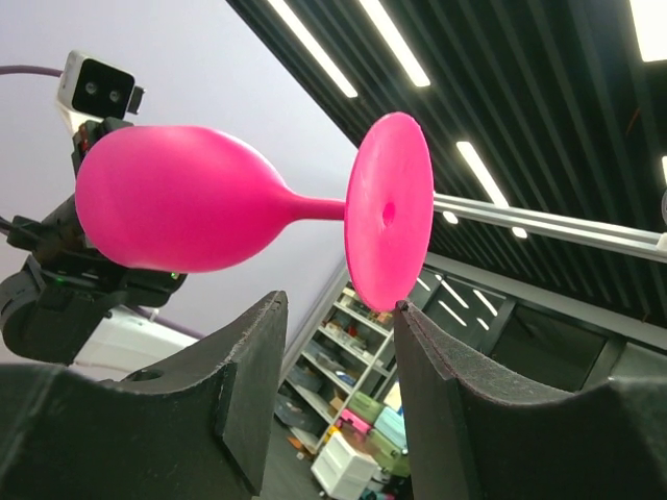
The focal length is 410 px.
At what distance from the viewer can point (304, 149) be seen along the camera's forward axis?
2.857 feet

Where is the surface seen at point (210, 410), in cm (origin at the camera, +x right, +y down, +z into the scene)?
(-2.2, 2.6, 6.8)

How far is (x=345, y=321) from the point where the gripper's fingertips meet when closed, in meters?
4.767

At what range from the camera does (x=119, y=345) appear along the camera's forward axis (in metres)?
0.382

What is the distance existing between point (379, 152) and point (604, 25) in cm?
199.7

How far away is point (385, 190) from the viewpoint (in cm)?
15.4

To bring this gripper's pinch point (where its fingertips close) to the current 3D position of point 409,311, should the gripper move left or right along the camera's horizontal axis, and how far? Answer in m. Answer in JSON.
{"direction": "right", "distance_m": 0.022}

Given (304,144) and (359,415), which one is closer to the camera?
(304,144)

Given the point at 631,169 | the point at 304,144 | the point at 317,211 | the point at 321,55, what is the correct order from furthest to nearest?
the point at 321,55 > the point at 631,169 > the point at 304,144 > the point at 317,211

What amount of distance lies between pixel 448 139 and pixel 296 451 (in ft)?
10.224

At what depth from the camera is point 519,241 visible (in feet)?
11.786

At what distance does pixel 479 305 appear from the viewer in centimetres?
441.2

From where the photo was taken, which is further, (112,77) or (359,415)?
(359,415)

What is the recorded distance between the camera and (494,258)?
422.3 cm

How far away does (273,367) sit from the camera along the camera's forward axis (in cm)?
12.7

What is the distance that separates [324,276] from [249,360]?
0.897m

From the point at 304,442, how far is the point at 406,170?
4.356 m

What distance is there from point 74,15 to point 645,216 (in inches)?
110.24

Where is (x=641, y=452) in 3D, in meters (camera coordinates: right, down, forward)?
(0.024, 0.016, 0.032)

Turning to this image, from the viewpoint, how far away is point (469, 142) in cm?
270.2

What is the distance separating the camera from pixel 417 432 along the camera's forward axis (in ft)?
0.329

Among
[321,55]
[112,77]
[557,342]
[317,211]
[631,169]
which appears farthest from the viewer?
[557,342]

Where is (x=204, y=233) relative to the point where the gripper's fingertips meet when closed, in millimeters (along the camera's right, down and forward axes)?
(-64, -28, 46)

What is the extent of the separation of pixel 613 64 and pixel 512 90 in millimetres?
460

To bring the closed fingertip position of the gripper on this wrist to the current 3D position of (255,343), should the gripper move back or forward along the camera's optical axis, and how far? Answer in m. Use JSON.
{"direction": "back", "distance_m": 0.048}

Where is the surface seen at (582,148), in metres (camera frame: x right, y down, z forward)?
(1.358, -0.591, 2.259)
